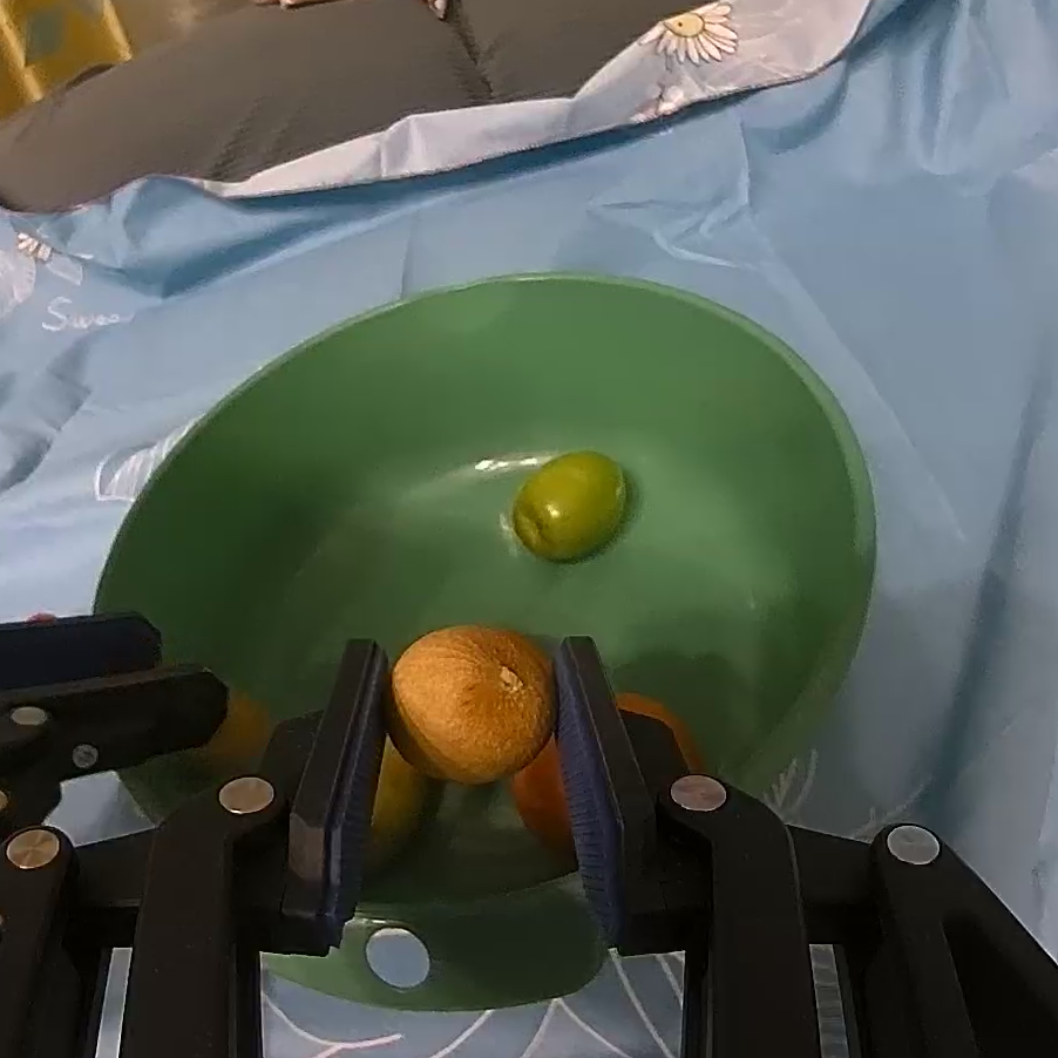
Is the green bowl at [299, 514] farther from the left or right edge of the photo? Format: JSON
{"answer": "right"}

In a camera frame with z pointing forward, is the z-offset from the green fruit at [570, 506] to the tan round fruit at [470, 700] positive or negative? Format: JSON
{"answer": "negative"}

